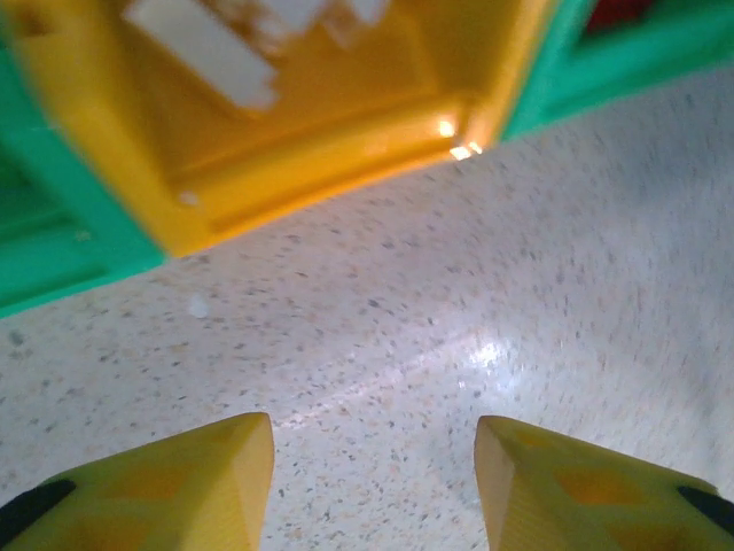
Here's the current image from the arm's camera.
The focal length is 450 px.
Straight-line distance, the spot at pixel (650,408) to the yellow bin at (287,184): 251 mm.
The vector from the spot at pixel (493,467) to the spot at pixel (252,47) has a length of 142 mm.
From the look of it, the spot at pixel (493,467) is 80 mm from the camera.
The spot at pixel (508,264) and the spot at pixel (436,115) are 95 mm apart.
